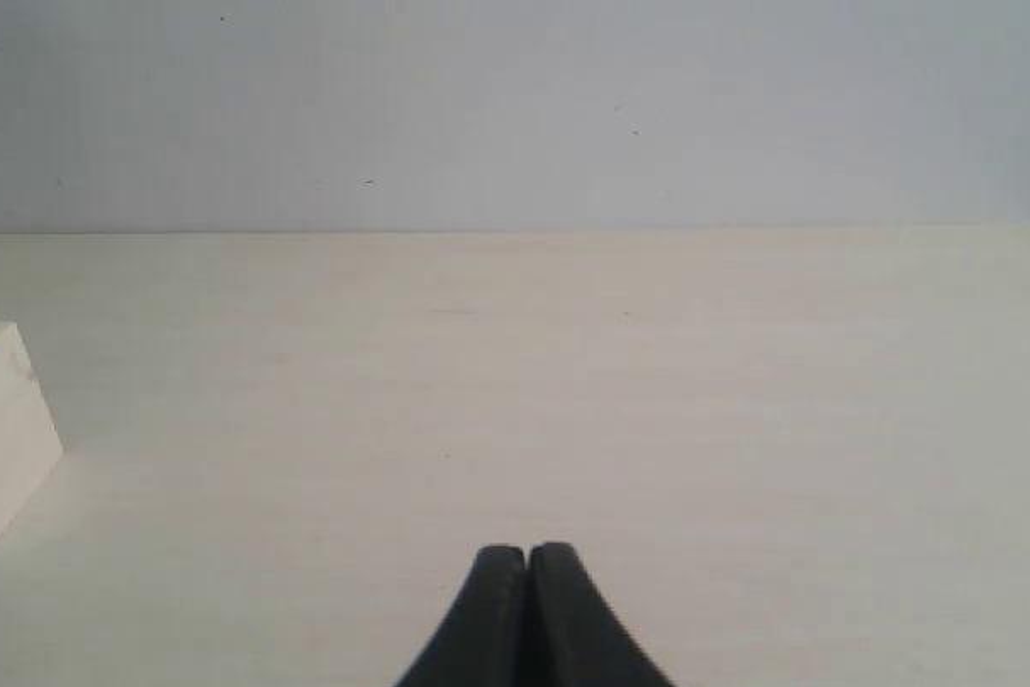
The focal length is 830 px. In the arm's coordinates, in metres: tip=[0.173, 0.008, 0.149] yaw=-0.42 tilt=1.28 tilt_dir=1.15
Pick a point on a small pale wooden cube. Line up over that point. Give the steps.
Small pale wooden cube: at (19, 448)
Going straight down, the gripper lands: below the picture
Gap right in the picture ≈ -0.240 m
Gap up in the picture ≈ 0.233 m
Picture right, in the arm's axes = (cos(yaw), sin(yaw)) = (cos(-0.42), sin(-0.42)) = (0.913, -0.408)
Picture up, in the arm's axes = (-sin(yaw), cos(yaw)) = (0.408, 0.913)
Move = gap right × picture right + gap up × picture up = -0.240 × (0.913, -0.408) + 0.233 × (0.408, 0.913) = (-0.124, 0.311) m
Goal = tip + move = (0.173, 0.008) + (-0.124, 0.311) = (0.049, 0.319) m
Length of the move = √((-0.124)² + 0.311²) = 0.335 m
Lined up to begin with (within 0.02 m)? 0.335 ≥ 0.02, so no
